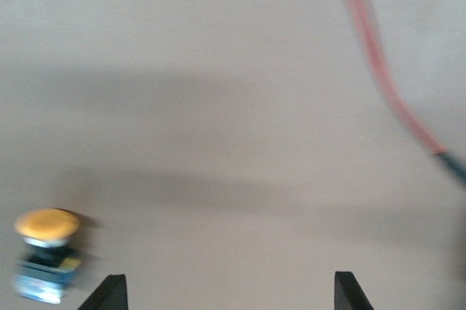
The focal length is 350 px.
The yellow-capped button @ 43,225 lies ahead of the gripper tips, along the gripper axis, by 13 centimetres.
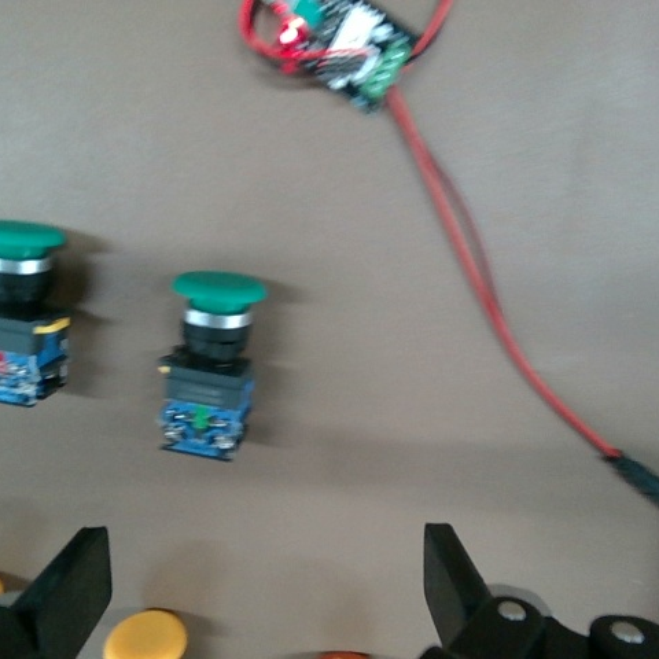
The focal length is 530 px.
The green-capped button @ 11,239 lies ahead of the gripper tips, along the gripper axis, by 6 centimetres.
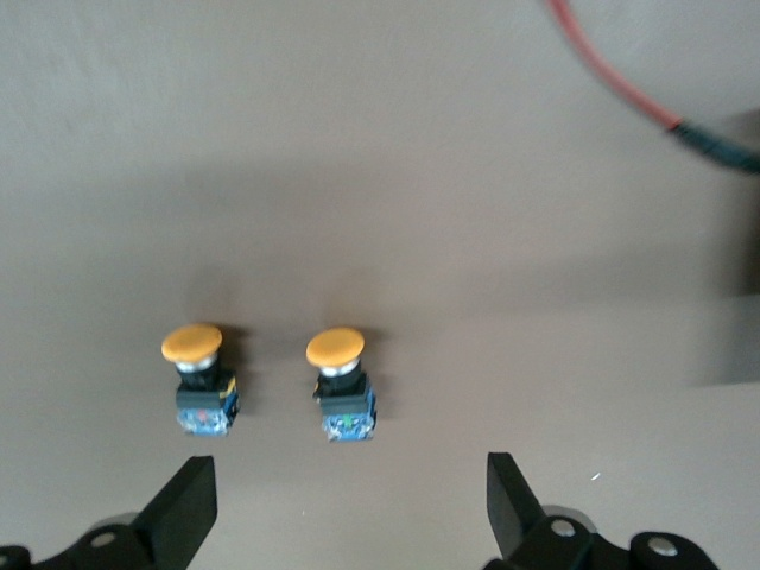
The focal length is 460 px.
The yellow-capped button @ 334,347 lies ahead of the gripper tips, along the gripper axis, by 14 centimetres.
